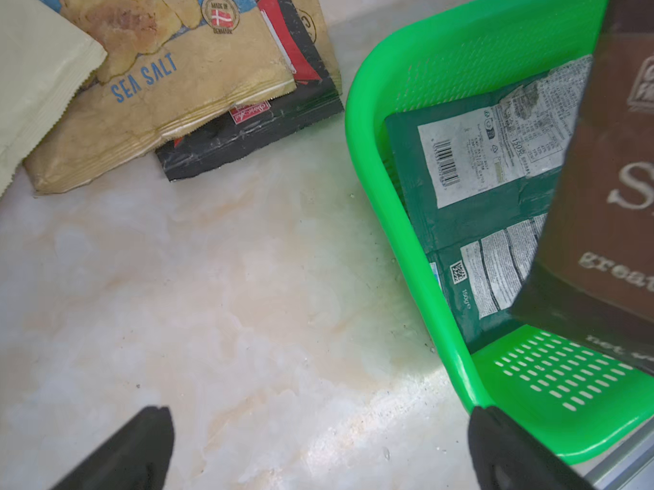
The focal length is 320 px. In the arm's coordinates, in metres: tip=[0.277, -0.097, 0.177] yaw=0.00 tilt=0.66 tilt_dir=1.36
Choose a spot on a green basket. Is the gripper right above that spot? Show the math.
Green basket: at (577, 396)
Where the gripper would land: (276, 337)
Gap right in the image ≈ 0.190 m
Gap up in the image ≈ -0.030 m
Image right, in the arm's axes = (cos(yaw), sin(yaw)) = (cos(0.00), sin(0.00)) = (1.000, 0.000)
Image up, in the arm's axes = (-sin(yaw), cos(yaw)) = (0.000, 1.000)
Move = gap right × image right + gap up × image up = 0.190 × (1.000, 0.000) + (-0.030) × (0.000, 1.000) = (0.190, -0.030) m
Goal = tip + move = (0.277, -0.097) + (0.190, -0.030) = (0.467, -0.127) m
Length of the move = √(0.190² + (-0.030)²) = 0.192 m
Lined up (within 0.02 m)? 0.192 ≥ 0.02, so no
